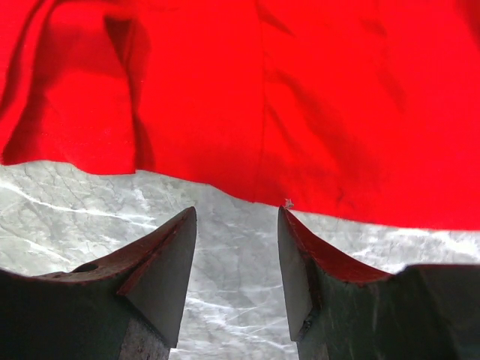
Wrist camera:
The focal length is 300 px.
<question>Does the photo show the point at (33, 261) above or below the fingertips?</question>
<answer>below</answer>
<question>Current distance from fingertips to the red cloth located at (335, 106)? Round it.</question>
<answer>3 in</answer>
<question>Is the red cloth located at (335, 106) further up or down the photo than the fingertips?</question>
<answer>up</answer>
